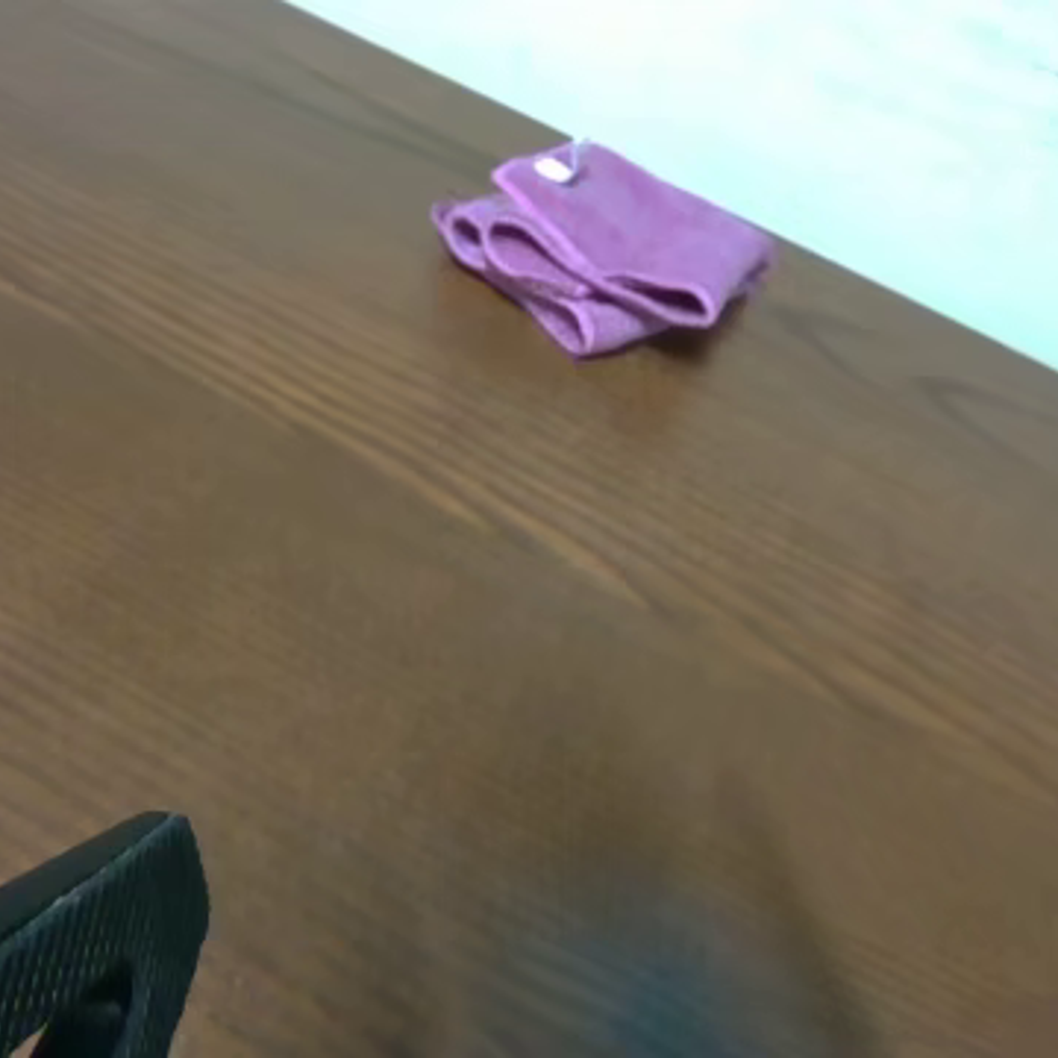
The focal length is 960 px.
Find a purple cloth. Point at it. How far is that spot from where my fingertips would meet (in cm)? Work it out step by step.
Where the fingertips would meet: at (623, 868), depth ≈ 9.5 cm
Purple cloth: at (621, 260), depth ≈ 42.7 cm
Forward = object depth - fingertip depth = 42.7 - 9.5 = 33.2 cm
Right of the fingertips ≈ -0.4 cm
Down from the fingertips ≈ -15.5 cm
Straight-line distance = sqrt(forward^2 + right^2 + down^2) = sqrt(33.2^2 + (-0.4)^2 + (-15.5)^2) = 36.6 cm
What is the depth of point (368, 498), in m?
0.323
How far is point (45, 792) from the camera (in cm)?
22.2
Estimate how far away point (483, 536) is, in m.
0.329
